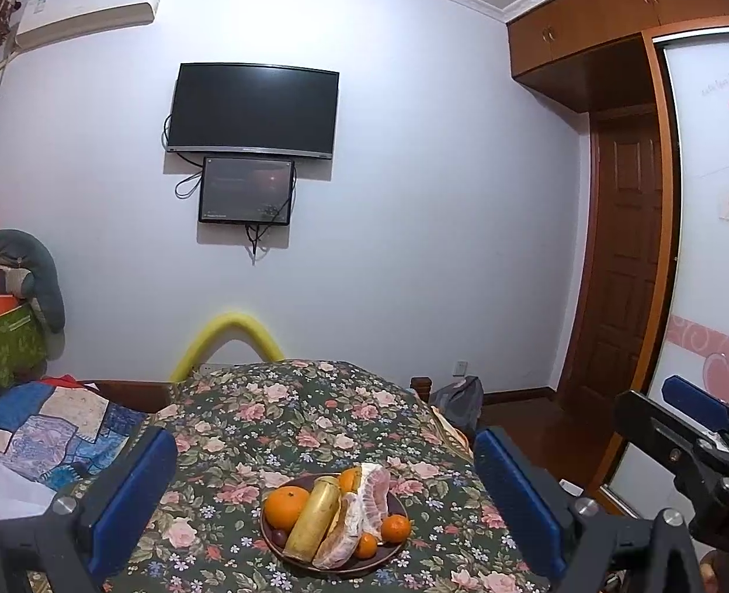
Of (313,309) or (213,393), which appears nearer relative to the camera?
(213,393)

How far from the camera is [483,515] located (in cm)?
46.2

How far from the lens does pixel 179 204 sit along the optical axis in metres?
1.40

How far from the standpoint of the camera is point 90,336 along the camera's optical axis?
1345 millimetres

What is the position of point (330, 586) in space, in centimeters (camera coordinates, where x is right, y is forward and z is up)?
(-2.9, 30.4, -32.2)

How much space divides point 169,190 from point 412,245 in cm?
118.4

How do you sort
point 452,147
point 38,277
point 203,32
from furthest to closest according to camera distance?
point 452,147
point 203,32
point 38,277

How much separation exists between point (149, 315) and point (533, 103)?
2.48m

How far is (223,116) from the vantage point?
132.6 cm

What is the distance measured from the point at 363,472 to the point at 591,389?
211.3 cm

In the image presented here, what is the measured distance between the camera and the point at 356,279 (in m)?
1.73

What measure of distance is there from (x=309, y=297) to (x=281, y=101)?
0.92 metres

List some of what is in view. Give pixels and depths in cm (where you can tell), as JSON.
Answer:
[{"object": "green bag", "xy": [4, 341]}, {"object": "floral-covered table", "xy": [302, 417], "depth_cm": 70.1}, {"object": "wooden door", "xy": [623, 254], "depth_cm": 175.2}, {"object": "banana", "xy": [314, 519], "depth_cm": 34.7}, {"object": "dark round plate", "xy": [378, 556], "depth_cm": 35.0}]

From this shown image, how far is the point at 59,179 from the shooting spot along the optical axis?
1167 mm

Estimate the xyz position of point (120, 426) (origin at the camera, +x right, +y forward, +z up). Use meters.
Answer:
(-0.698, 0.808, -0.365)

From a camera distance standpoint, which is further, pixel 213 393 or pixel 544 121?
pixel 544 121

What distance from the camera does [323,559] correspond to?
1.030ft

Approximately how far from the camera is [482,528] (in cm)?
43.0
